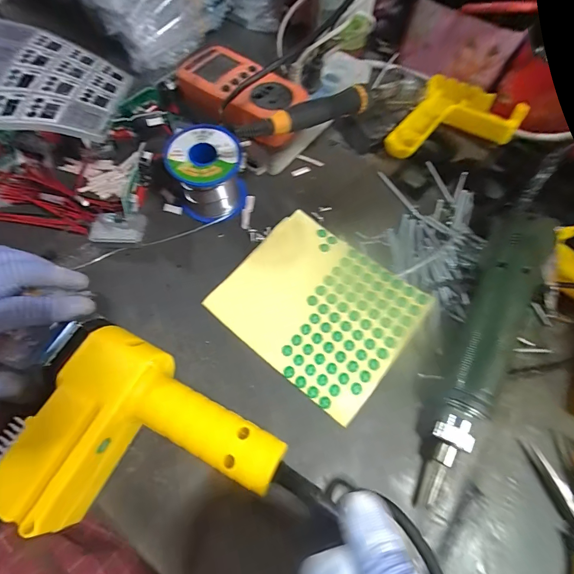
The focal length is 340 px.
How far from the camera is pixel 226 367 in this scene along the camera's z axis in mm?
277

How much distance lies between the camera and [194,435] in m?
0.215

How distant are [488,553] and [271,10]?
64.3 cm

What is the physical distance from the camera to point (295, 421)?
0.266 m

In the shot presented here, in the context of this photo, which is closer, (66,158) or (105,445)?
(105,445)

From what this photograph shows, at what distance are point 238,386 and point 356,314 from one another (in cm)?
11.6

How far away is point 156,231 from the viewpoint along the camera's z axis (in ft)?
1.081

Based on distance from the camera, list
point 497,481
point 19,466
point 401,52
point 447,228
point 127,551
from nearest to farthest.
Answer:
1. point 19,466
2. point 497,481
3. point 127,551
4. point 447,228
5. point 401,52

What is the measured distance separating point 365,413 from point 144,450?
16.5cm

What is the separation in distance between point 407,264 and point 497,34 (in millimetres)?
292

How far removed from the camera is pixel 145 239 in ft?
1.048

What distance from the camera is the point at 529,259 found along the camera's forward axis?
10.97 inches

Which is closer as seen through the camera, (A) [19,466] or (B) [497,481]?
(A) [19,466]

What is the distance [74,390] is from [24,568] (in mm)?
138

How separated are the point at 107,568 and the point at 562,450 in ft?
1.212

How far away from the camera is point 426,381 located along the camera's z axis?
280 mm

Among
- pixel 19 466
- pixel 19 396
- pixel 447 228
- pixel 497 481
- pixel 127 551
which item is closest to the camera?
pixel 19 466

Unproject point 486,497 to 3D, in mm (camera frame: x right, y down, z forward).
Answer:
(145, 153, 254)

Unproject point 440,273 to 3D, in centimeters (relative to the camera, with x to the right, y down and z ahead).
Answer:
(14.6, -1.3, 32.3)

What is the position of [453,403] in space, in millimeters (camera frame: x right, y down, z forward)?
(120, 84, 249)

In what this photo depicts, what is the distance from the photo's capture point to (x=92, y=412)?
213 millimetres

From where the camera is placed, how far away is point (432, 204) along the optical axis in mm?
366
